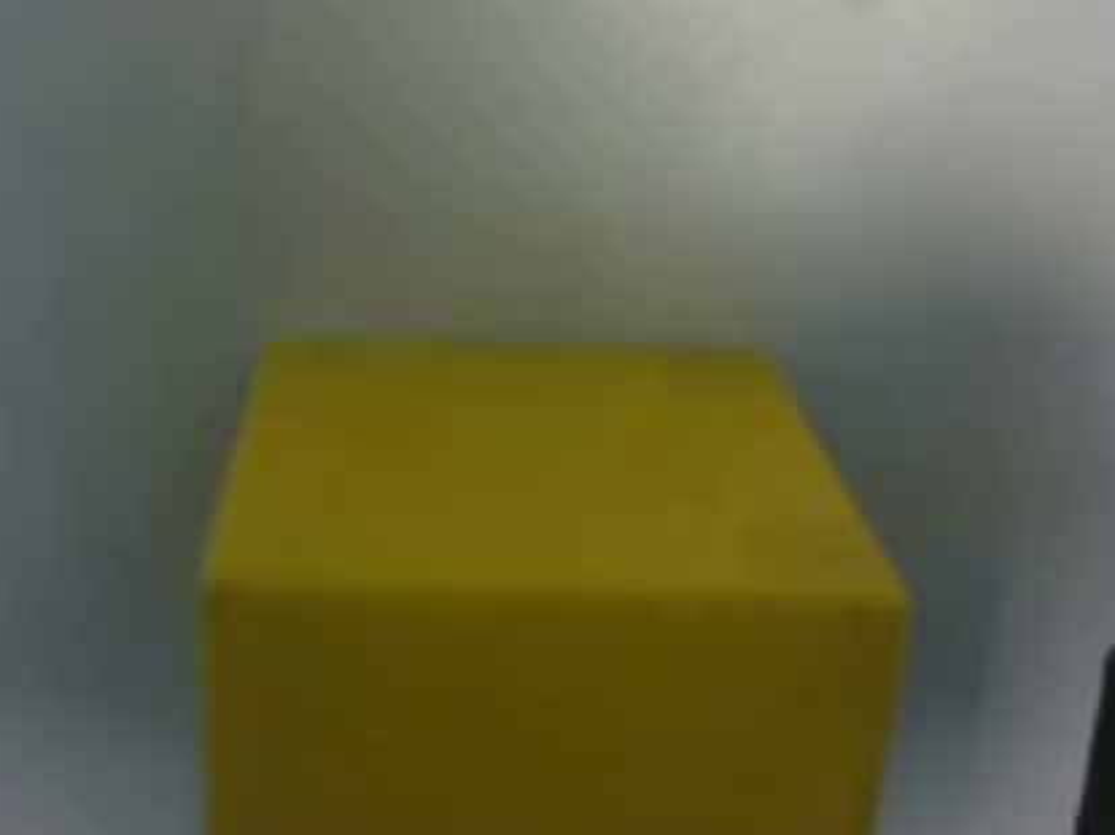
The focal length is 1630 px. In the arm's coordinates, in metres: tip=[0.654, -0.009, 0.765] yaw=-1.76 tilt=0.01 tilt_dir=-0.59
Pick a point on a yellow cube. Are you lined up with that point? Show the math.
Yellow cube: pixel (548, 637)
Where the gripper would land: (511, 707)
Gap right in the picture ~ 0.001 m
Gap up in the picture ~ 0.021 m
Picture right, in the arm's axes = (cos(yaw), sin(yaw)) = (cos(-1.76), sin(-1.76)) = (-0.188, -0.982)
Picture up, in the arm's axes = (-sin(yaw), cos(yaw)) = (0.982, -0.188)
Move = gap right * picture right + gap up * picture up = 0.001 * (-0.188, -0.982) + 0.021 * (0.982, -0.188) = (0.020, -0.005) m
New position = tip + move = (0.654, -0.009) + (0.020, -0.005) = (0.674, -0.014) m
Distance to move = sqrt(0.020**2 + (-0.005)**2) = 0.021 m
Lined up (within 0.02 m)? 0.021 >= 0.02, so no
